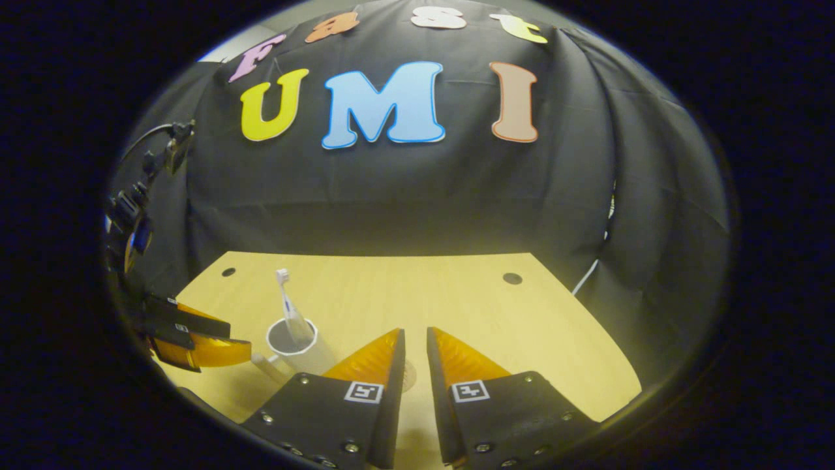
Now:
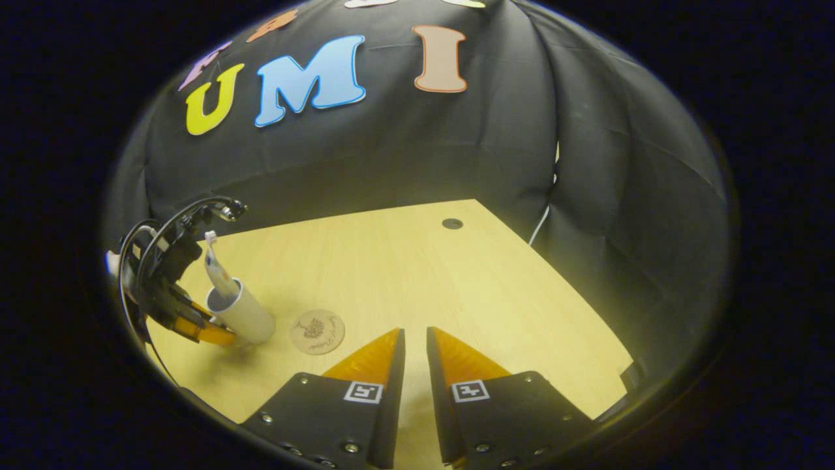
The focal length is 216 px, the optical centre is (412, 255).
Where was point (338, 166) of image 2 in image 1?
[408, 206]
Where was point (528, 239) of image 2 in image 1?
[574, 290]
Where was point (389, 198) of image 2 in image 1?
[452, 244]
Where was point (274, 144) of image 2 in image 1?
[342, 171]
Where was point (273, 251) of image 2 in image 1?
[331, 283]
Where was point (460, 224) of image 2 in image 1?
[520, 280]
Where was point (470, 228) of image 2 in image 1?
[527, 282]
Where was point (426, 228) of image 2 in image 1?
[486, 279]
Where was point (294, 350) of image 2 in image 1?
hidden
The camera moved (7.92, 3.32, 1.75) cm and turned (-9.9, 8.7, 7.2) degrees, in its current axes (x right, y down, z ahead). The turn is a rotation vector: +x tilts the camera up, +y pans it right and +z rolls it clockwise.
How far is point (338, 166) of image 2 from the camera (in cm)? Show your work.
Match in image 1: (408, 206)
Lens distortion: too large to triangulate
Depth by eye ≈ 51.2 cm
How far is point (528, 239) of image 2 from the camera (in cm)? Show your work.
Match in image 1: (574, 290)
Lens distortion: too large to triangulate
Depth by eye ≈ 69.1 cm
